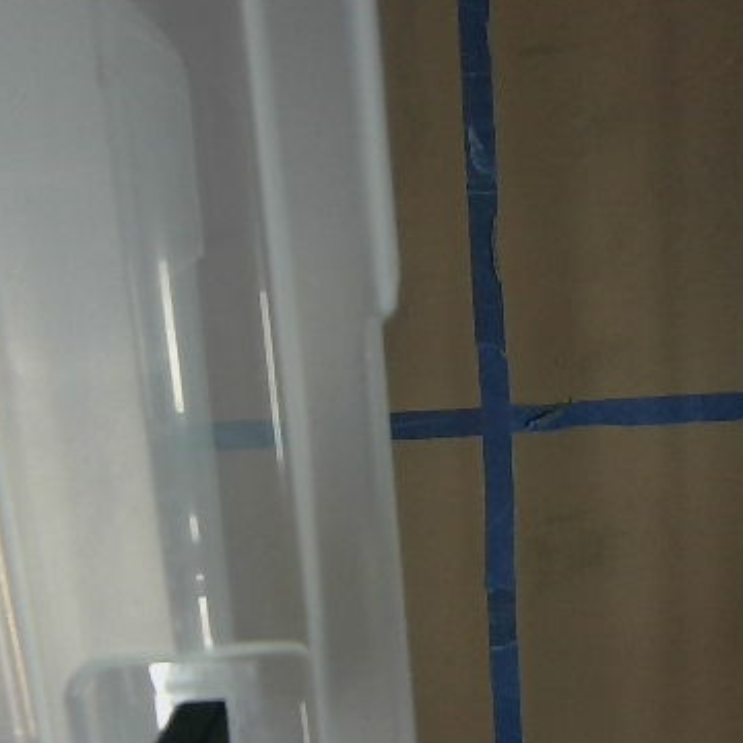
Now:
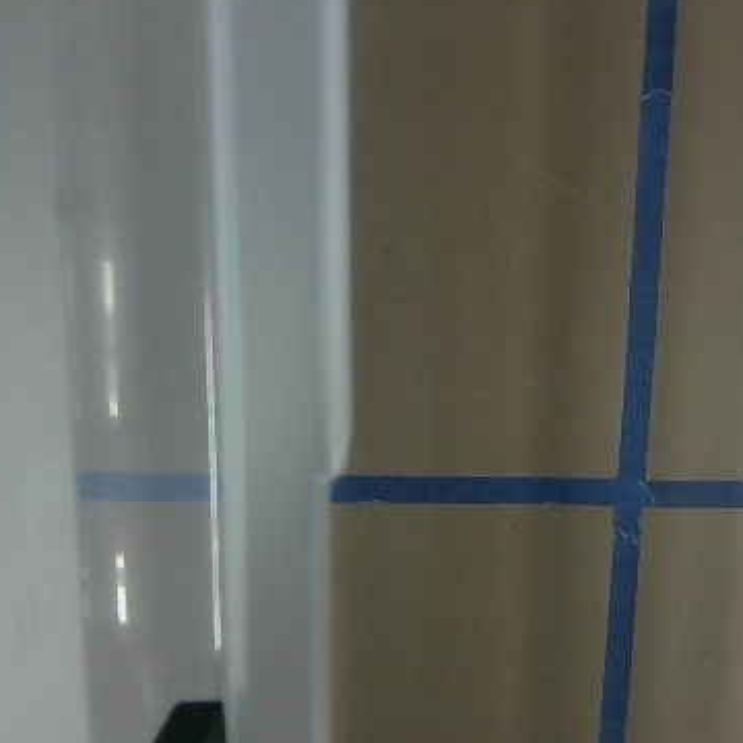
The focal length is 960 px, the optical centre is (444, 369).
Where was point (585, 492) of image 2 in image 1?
out of view
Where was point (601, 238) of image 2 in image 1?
out of view
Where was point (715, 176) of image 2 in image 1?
out of view
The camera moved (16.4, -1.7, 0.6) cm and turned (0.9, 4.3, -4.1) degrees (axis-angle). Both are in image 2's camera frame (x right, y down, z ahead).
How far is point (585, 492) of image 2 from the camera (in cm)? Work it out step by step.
In image 1: out of view, so can't triangulate
Depth ≈ 34.0 cm
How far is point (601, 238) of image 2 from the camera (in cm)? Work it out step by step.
In image 1: out of view, so can't triangulate
Depth ≈ 32.2 cm
